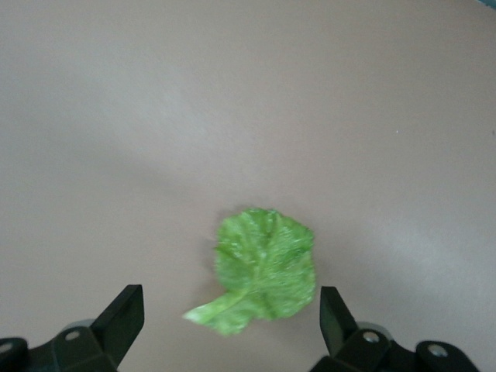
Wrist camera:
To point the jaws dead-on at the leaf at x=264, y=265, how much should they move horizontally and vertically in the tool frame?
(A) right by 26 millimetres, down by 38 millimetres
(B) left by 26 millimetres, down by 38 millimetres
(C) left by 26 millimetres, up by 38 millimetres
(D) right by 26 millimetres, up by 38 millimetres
A
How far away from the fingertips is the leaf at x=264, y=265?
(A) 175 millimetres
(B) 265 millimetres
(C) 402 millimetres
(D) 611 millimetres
A
